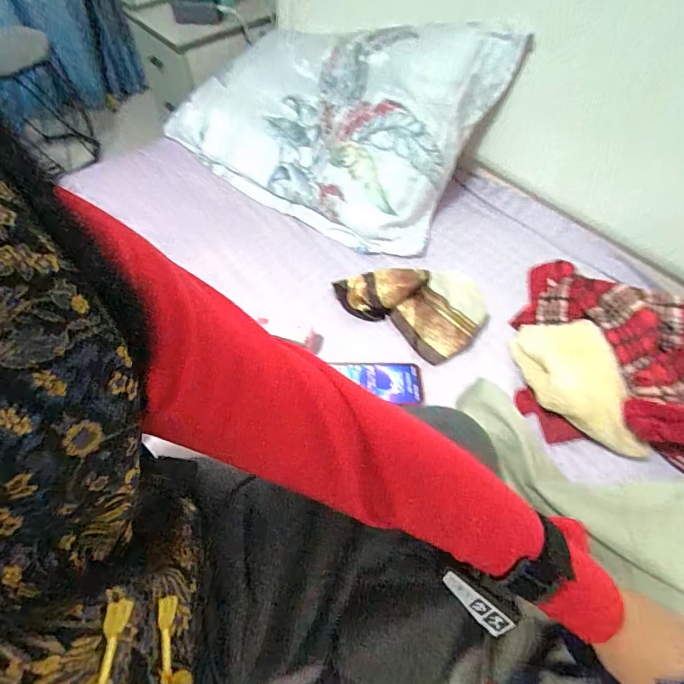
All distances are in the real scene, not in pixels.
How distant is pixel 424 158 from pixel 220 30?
27.10 inches

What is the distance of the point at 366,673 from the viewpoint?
395mm

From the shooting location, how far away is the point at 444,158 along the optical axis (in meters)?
0.80

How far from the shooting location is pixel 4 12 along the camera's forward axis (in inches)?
56.59

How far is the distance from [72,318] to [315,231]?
0.76 meters

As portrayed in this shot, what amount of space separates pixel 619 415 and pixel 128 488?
58.4 cm

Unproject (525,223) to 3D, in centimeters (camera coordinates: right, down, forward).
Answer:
(35.7, -23.2, 87.7)

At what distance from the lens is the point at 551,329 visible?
2.240 ft

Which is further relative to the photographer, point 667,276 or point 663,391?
point 667,276

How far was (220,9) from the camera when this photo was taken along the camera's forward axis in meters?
1.07

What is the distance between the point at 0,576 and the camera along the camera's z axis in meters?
0.16

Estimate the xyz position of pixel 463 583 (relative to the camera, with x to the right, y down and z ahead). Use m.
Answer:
(0.096, 0.194, 0.349)

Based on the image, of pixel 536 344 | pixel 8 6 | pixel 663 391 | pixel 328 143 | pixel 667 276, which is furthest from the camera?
pixel 8 6

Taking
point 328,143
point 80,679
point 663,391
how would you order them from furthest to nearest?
point 328,143, point 663,391, point 80,679

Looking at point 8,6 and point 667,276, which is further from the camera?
point 8,6

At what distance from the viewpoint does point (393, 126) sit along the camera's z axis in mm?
806

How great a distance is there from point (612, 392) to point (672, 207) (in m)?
0.55

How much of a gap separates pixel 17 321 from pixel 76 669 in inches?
5.49

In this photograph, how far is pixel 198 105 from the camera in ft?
3.44

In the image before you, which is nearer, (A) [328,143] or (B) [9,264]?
(B) [9,264]

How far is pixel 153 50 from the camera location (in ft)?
3.72

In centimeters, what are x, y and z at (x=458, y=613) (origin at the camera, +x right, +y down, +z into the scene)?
(10.8, 25.5, 40.9)

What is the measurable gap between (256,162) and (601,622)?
0.97m
